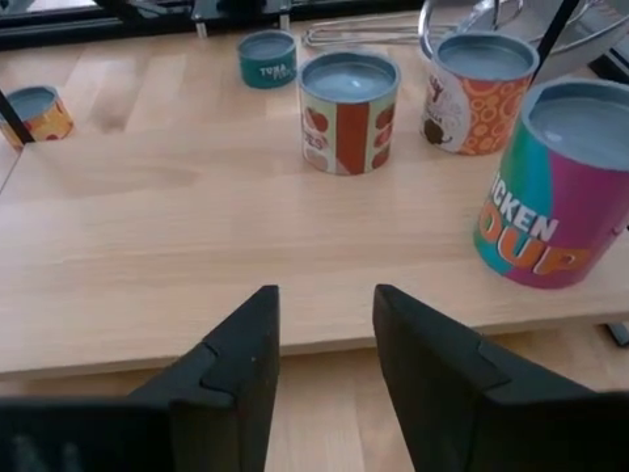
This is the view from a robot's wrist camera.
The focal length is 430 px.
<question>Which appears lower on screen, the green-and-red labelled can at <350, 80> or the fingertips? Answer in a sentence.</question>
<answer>In the photo, the fingertips appear lower than the green-and-red labelled can at <350, 80>.</answer>
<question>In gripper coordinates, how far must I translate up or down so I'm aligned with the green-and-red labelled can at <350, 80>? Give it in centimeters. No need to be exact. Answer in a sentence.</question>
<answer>In the gripper frame, the vertical correction needed to align with the green-and-red labelled can at <350, 80> is 5 cm up.</answer>
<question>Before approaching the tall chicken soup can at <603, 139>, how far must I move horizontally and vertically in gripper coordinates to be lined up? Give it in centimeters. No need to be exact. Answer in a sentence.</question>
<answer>To center the tall chicken soup can at <603, 139> on the tool axis, the gripper moves 13 cm right and 3 cm up.</answer>
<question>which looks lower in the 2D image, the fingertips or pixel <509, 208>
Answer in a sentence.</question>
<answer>In the 2D image, the fingertips appear lower than pixel <509, 208>.</answer>
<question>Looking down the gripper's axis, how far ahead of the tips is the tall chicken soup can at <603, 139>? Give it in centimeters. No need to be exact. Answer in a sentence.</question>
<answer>The approach depth from the fingertips to the tall chicken soup can at <603, 139> is about 9 cm.</answer>
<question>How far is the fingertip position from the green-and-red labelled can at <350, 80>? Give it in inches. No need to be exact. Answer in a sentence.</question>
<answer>The gap from the gripper tips to the green-and-red labelled can at <350, 80> is around 8 in.</answer>
